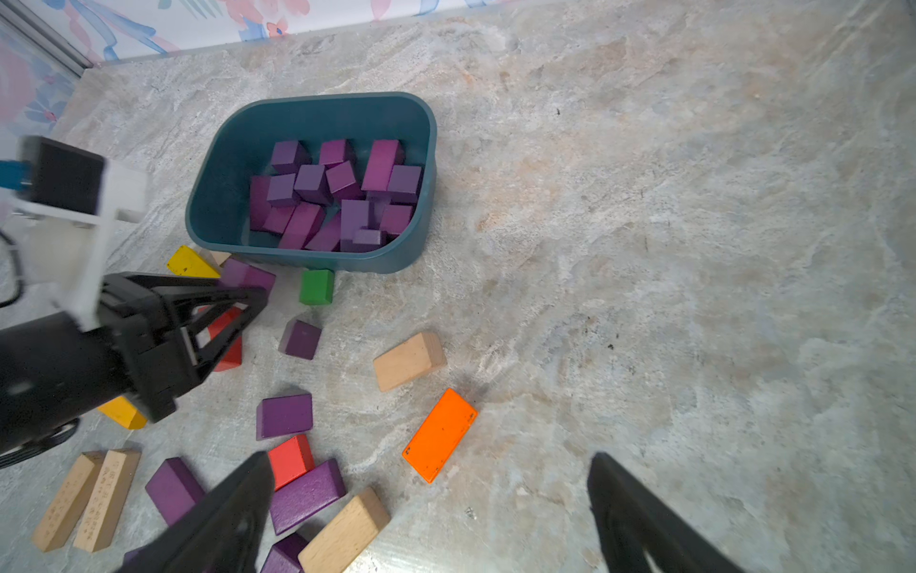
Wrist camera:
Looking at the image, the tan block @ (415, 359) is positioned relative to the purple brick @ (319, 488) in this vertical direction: up.
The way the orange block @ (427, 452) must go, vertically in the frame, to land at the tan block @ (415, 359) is up.
